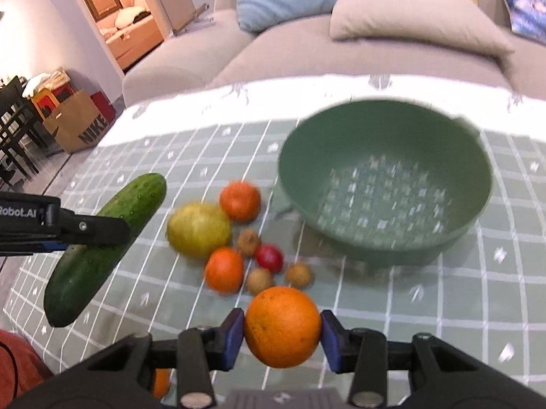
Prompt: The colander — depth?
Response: Approx. 319 mm

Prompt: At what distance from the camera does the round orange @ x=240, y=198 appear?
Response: Approx. 308 mm

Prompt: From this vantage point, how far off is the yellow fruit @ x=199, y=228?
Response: Approx. 275 mm

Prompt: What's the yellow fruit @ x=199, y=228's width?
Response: Approx. 67 mm

